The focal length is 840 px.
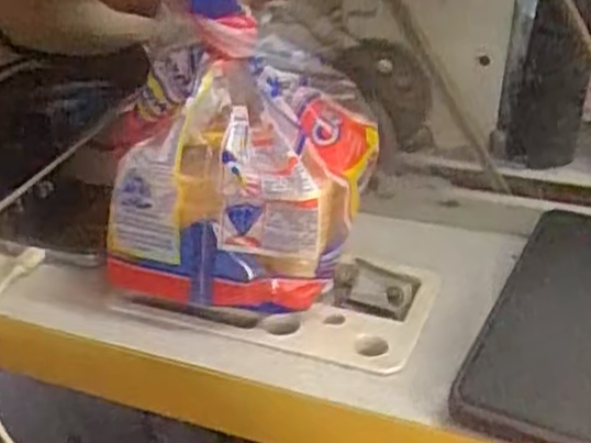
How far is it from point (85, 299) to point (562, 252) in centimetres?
23.7

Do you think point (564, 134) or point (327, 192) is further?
point (564, 134)

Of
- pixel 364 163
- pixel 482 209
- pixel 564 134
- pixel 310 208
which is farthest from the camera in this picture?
pixel 564 134

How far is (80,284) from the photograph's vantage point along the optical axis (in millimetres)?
428

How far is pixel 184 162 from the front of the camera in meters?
0.38

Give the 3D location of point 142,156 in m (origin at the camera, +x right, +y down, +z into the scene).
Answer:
(-0.070, -0.029, 0.381)

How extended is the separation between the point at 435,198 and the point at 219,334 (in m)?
0.17

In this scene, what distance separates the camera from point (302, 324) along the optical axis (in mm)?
395

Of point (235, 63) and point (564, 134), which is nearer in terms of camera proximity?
point (235, 63)

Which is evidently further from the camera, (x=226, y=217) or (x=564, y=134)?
(x=564, y=134)

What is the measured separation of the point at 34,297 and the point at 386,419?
0.613 feet

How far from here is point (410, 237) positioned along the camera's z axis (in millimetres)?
455

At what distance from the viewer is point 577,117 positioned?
54.1 centimetres

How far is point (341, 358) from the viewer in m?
0.38

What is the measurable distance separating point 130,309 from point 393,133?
0.21 meters

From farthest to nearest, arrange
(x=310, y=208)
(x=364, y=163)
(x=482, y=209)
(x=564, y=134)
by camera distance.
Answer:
(x=564, y=134) → (x=482, y=209) → (x=364, y=163) → (x=310, y=208)

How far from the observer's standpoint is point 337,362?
0.38m

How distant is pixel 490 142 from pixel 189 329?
25.9cm

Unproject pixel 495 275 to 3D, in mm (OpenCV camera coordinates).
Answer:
(96, 27, 416)

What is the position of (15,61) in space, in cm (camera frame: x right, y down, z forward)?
(-30.9, -17.7, 92.4)

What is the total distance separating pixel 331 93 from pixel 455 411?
0.581 feet

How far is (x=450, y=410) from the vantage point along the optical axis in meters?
0.34

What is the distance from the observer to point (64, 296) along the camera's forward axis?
0.42 meters
